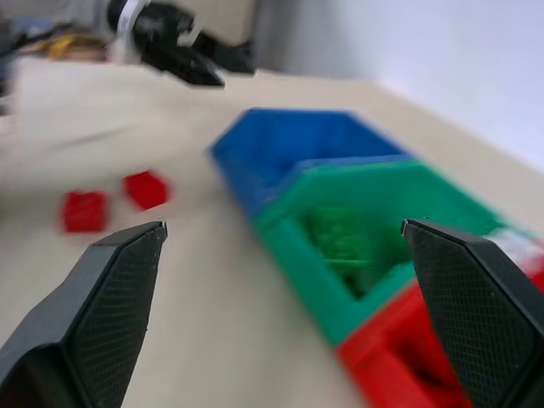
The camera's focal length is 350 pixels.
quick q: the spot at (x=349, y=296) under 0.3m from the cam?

Yep.

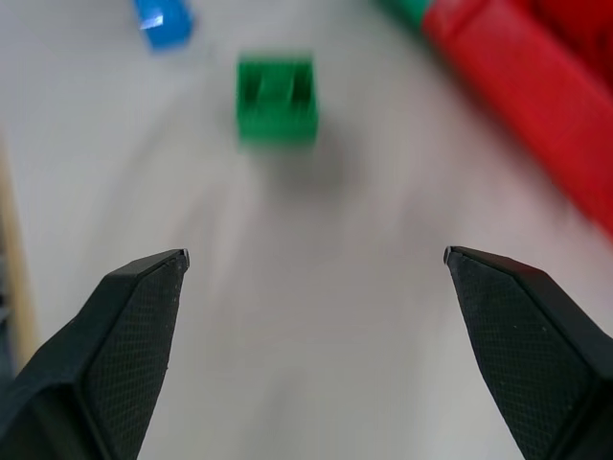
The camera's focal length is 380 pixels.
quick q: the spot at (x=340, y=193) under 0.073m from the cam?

Nope.

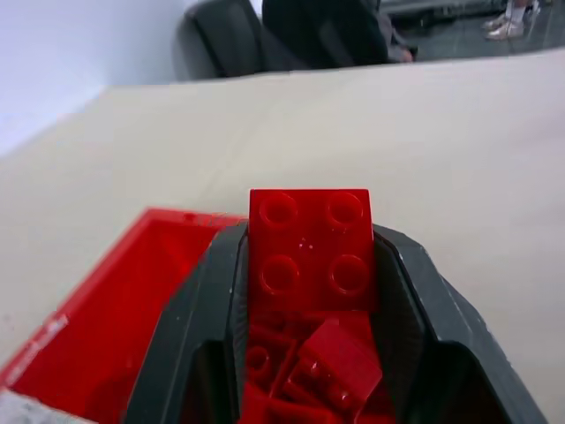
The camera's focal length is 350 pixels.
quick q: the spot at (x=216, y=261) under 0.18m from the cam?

Yep.

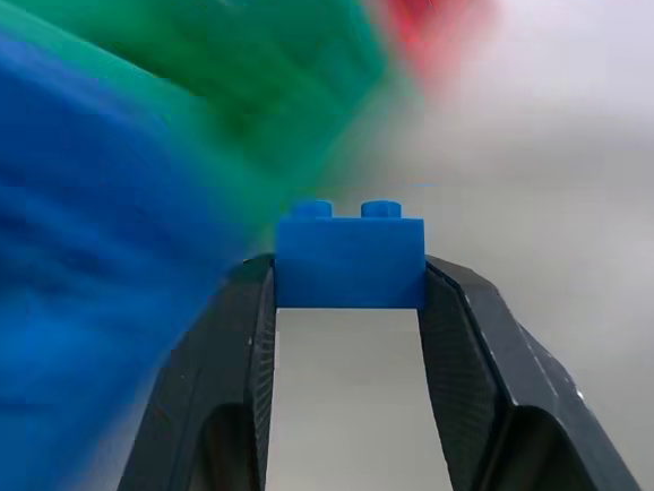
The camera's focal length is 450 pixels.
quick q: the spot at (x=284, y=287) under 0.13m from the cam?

Yep.

